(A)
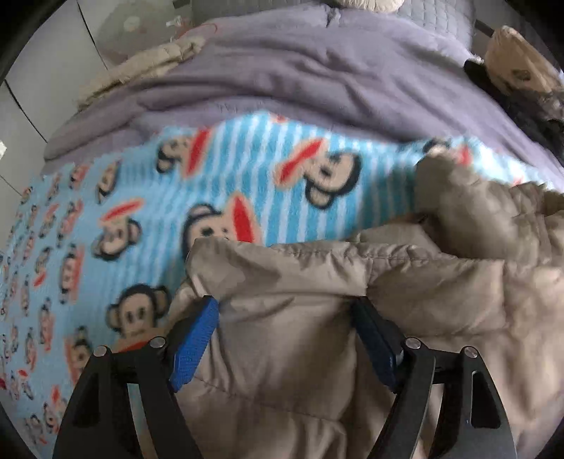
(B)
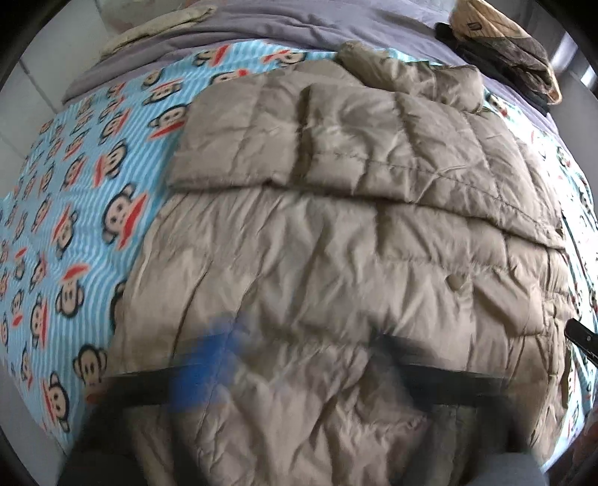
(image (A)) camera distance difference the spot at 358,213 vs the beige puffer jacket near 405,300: 7.1 centimeters
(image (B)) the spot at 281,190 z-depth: 18.2 centimeters
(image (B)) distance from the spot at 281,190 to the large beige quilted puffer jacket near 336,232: 5.7 centimeters
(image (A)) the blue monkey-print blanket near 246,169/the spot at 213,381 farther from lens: the blue monkey-print blanket near 246,169
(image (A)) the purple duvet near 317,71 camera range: 24.9 centimeters
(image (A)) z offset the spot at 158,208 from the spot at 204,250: 6.3 centimeters
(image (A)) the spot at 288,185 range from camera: 18.2 centimeters
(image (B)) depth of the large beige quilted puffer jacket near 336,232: 16.8 centimeters
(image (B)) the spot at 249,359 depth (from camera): 14.4 centimeters
